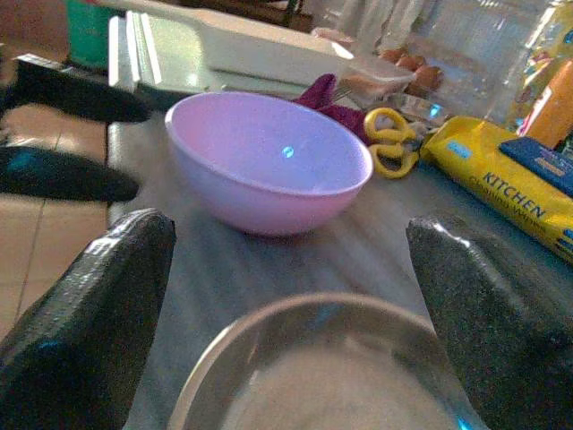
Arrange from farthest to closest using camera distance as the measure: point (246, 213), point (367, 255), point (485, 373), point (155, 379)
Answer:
point (367, 255)
point (246, 213)
point (155, 379)
point (485, 373)

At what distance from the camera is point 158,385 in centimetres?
14.9

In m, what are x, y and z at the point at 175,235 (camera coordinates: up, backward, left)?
(-0.007, -0.096, 0.030)

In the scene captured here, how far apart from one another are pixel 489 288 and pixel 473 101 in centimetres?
69.7

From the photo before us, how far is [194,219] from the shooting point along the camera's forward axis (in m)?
0.245

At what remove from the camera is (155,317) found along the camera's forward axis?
0.083 meters

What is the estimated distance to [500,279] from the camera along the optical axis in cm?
6.4

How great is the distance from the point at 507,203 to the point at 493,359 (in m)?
0.317

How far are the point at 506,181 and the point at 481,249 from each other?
1.026 ft

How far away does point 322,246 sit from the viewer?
25.1cm

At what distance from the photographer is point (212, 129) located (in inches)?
10.36

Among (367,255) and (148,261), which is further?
(367,255)

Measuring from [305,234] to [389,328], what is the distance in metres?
0.099

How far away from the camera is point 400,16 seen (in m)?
0.933

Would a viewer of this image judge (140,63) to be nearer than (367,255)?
No

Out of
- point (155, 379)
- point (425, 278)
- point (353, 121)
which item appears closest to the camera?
point (425, 278)

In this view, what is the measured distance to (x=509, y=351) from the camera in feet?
0.203

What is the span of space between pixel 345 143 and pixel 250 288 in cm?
14.2

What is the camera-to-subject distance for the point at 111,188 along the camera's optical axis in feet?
0.563

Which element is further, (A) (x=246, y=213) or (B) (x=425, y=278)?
(A) (x=246, y=213)

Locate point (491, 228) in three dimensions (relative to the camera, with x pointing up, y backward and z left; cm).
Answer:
(-1.9, -32.8, -19.0)

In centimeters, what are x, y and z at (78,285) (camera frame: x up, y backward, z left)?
(-1.3, -6.2, 3.6)

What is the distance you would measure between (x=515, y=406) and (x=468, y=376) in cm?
1.3
